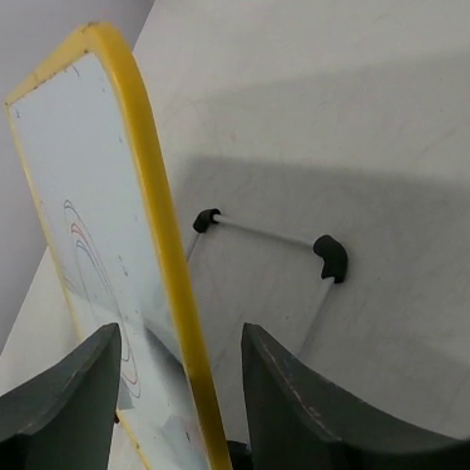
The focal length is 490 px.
lateral delta fingertips to the whiteboard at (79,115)
A rough figure will do. Answer: Left by 3 cm
Where along the depth axis is the whiteboard, counting from the camera? A rough figure will do. Answer: 14 cm
